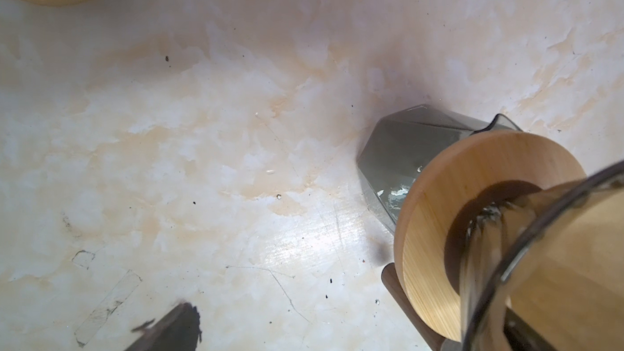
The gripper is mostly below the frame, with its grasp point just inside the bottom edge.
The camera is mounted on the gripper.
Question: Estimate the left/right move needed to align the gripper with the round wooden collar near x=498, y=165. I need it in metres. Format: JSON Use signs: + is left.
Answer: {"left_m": -0.073}

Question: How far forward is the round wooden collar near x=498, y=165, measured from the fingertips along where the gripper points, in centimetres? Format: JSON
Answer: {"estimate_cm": 5.3}

